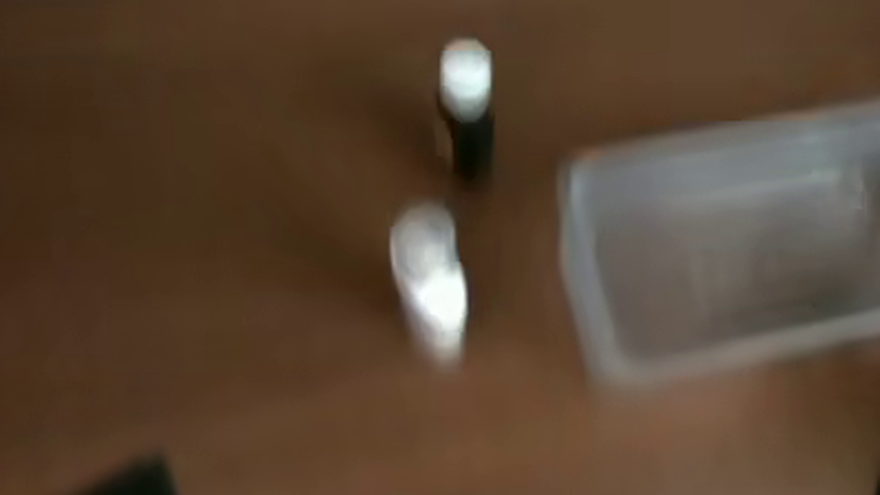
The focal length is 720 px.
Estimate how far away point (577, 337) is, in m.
0.483
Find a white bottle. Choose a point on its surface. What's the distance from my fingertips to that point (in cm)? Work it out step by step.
Where the fingertips would meet: pixel (525, 489), depth ≈ 9.5 cm
White bottle: pixel (430, 278), depth ≈ 37.5 cm
Forward = object depth − fingertip depth = 37.5 − 9.5 = 28.0 cm
Right of the fingertips ≈ -5.3 cm
Down from the fingertips ≈ -1.2 cm
Total distance = √(forward² + right² + down²) = √(28.0² + (-5.3)² + (-1.2)²) = 28.5 cm
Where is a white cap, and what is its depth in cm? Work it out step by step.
Pixel: (465, 56)
Edges: (466, 40), (466, 117)
Size in the image = 117 − 40 = 77 px
Physical size ≈ 4.5 cm
Distance from the camera = focal length × physical size / size in the image = 720 × 4.5 / 77 = 42.1 cm
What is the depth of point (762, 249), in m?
0.520
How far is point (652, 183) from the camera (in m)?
0.525
